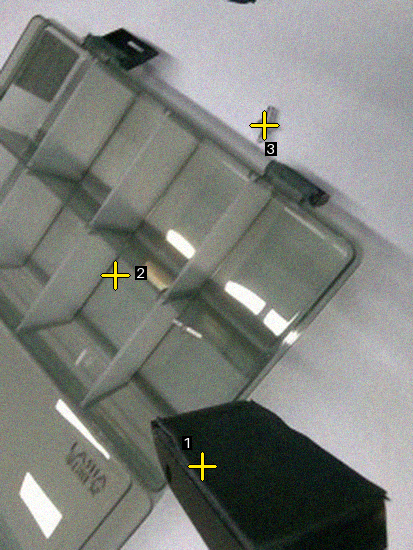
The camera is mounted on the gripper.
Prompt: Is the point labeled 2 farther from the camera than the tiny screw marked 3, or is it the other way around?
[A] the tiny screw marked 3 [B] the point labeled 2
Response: [B] the point labeled 2

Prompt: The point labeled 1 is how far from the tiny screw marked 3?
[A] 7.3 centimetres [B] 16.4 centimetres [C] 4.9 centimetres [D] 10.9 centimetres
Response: [B] 16.4 centimetres

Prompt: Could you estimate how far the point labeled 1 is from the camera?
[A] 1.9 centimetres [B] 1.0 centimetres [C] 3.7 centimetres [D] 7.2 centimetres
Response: [D] 7.2 centimetres

